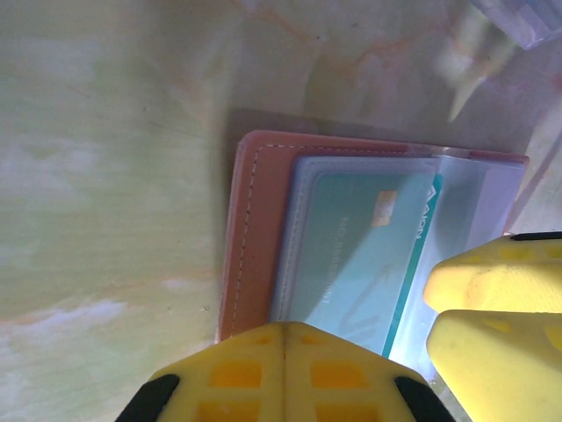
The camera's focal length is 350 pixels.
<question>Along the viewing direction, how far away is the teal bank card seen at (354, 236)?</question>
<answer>Close to 0.098 m.</answer>
